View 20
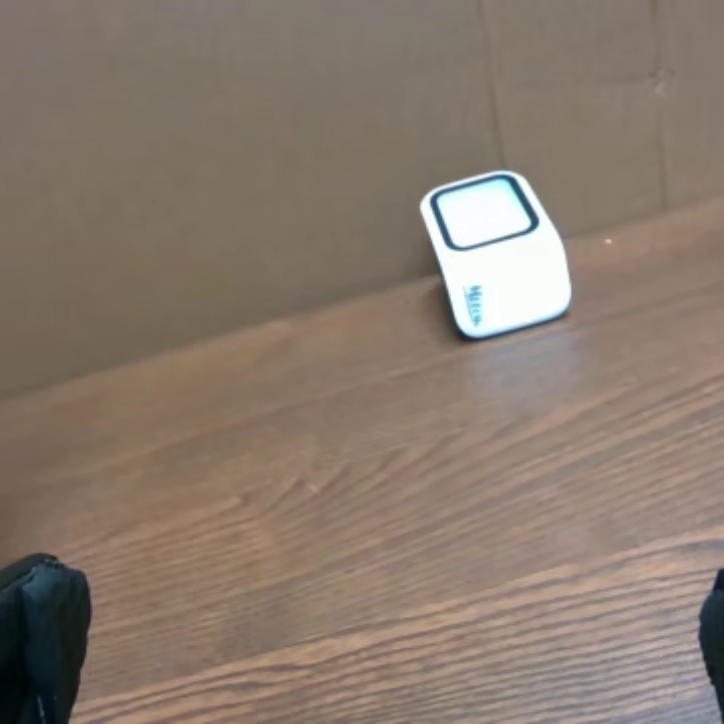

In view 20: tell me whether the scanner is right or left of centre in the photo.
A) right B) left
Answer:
A)
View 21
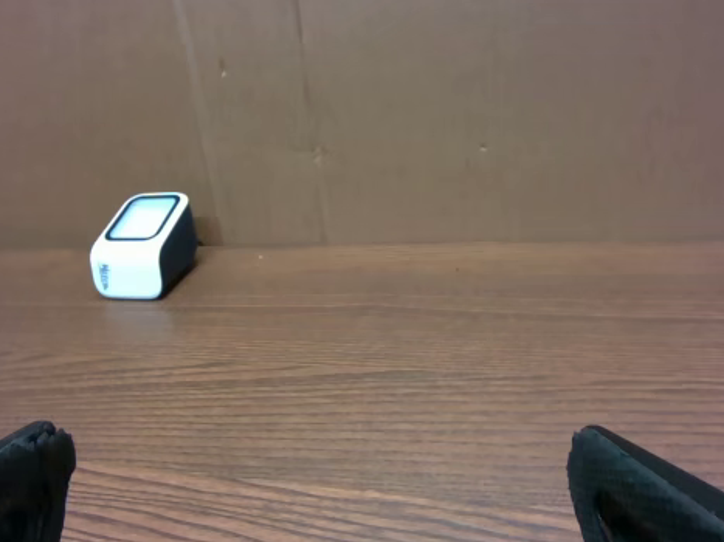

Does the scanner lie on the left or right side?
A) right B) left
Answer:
B)
